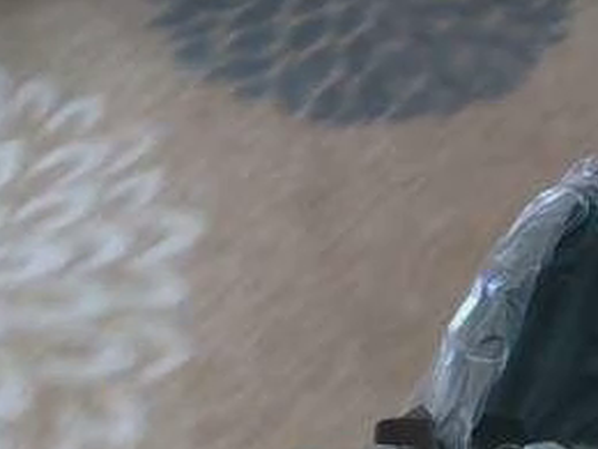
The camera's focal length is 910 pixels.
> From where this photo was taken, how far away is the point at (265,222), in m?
0.640 meters
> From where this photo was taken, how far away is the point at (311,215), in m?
0.640 meters
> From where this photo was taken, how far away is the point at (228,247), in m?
0.627 meters
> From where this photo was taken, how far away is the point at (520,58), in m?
0.731 meters
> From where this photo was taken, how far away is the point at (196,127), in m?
0.702 meters
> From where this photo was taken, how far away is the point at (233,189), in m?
0.661 meters
